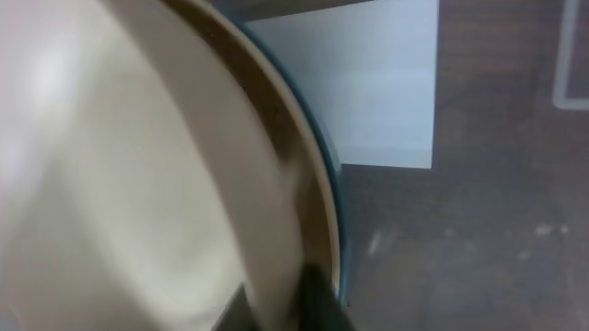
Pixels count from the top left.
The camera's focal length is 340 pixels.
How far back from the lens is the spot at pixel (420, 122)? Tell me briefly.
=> 15.2 centimeters from the camera.
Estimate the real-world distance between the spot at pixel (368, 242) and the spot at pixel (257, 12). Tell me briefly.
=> About 13.0 centimeters apart.
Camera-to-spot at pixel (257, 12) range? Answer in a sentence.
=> The camera is 17.6 centimeters from the spot at pixel (257, 12).
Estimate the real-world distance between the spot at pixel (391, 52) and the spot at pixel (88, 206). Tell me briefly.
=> Roughly 15.8 centimeters.
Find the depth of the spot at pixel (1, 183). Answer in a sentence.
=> That's 16.6 centimeters.
